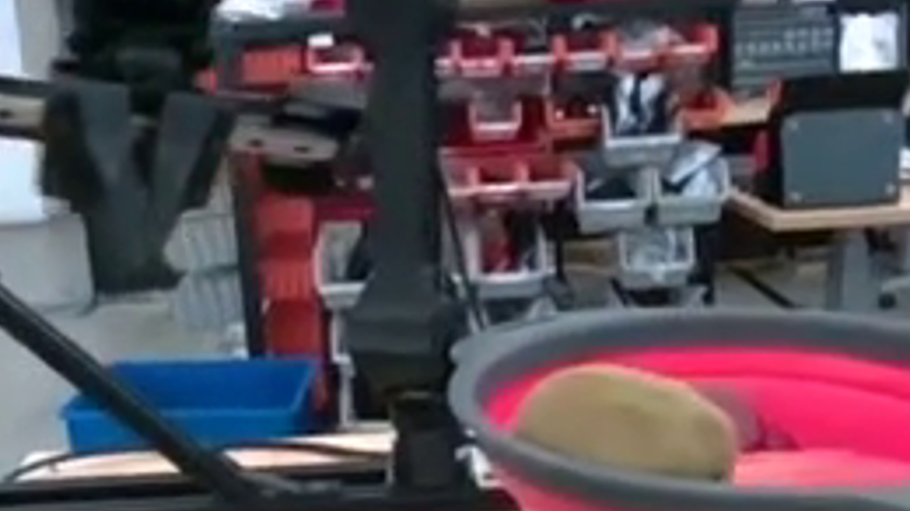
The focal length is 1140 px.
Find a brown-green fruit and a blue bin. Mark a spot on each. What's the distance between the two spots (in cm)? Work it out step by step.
Brown-green fruit: at (617, 418), depth ≈ 33.8 cm
Blue bin: at (236, 400), depth ≈ 284.2 cm
Gap across the image ≈ 37.9 cm
Depth gap = 284.2 - 33.8 = 250.4 cm
Total distance = √(gap across the image² + depth gap²) = √(37.9² + 250.4²) = 253.3 cm
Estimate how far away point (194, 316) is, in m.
3.218
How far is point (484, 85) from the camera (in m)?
2.480
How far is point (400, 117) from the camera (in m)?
0.766
